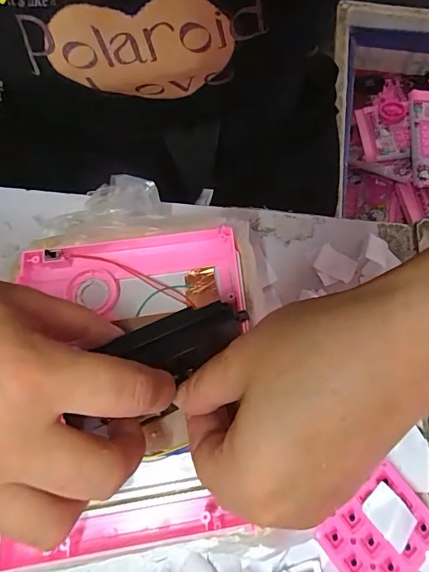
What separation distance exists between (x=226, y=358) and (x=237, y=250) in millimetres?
106

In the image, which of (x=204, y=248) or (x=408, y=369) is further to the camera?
(x=204, y=248)

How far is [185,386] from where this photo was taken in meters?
0.212

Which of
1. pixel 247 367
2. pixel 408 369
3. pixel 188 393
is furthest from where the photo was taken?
pixel 188 393

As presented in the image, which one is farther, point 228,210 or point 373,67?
point 373,67

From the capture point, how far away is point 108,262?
28.2cm

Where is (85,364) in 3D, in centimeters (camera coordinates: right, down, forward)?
(-4.8, 2.8, 17.5)

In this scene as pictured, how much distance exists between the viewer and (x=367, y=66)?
0.832 m

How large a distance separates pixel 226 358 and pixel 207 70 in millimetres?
169

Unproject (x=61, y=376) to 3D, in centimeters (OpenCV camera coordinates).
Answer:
(-5.5, 3.1, 16.9)

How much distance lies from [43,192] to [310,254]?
0.687 feet

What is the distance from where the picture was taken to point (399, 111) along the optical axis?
0.686 meters

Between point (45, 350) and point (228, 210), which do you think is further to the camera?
point (228, 210)

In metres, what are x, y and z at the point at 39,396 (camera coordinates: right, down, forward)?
(-0.061, 0.037, 0.165)

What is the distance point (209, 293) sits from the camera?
27.5 cm

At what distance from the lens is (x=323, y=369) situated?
0.481 feet

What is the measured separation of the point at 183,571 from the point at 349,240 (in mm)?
226

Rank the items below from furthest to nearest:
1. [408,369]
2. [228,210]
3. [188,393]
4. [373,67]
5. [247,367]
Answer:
[373,67], [228,210], [188,393], [247,367], [408,369]

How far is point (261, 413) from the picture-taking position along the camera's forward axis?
155 millimetres

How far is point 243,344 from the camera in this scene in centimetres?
17.3

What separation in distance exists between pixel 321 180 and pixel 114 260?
245mm

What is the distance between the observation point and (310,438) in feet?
0.481
